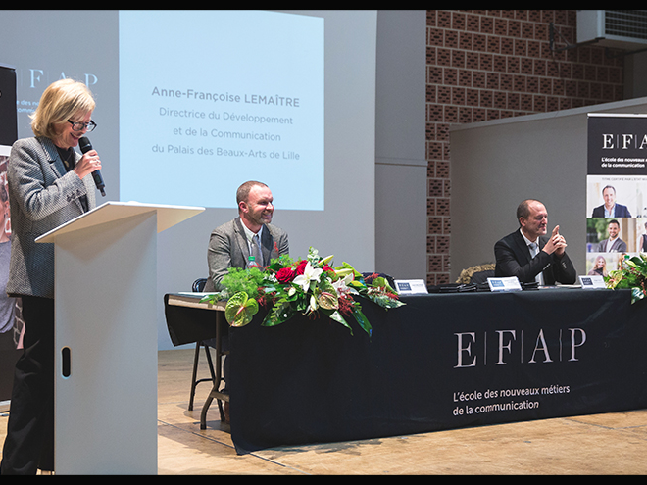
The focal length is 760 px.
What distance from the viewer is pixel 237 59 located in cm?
631

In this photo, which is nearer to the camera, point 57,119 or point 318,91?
point 57,119

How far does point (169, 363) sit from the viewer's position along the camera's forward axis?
5828 millimetres

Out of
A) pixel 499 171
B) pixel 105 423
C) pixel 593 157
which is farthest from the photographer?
pixel 499 171

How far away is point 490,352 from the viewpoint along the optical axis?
362 centimetres

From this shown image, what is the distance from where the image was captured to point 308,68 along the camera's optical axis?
6628 millimetres

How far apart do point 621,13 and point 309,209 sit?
518cm

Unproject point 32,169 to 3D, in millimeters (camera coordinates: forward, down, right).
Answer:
(2254, -217, -869)

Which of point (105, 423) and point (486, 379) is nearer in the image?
point (105, 423)

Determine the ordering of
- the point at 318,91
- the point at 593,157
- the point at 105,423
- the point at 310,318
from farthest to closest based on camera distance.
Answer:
the point at 318,91, the point at 593,157, the point at 310,318, the point at 105,423

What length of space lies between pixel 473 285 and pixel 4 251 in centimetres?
242

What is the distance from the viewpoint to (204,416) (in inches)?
142

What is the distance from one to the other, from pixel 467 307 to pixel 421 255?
4.15 m

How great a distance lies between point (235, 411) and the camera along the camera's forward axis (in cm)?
304

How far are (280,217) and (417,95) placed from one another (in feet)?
6.92

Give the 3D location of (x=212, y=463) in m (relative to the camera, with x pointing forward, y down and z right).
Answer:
(2.91, 0.85, -0.43)

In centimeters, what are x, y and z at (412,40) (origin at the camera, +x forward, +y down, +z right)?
(758, -200, 88)

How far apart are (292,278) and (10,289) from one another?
3.93 feet

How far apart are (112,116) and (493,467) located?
4195mm

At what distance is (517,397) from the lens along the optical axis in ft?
12.1

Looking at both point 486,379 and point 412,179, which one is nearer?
point 486,379

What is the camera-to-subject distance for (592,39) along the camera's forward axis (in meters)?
9.27

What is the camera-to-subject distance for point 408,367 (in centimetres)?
342
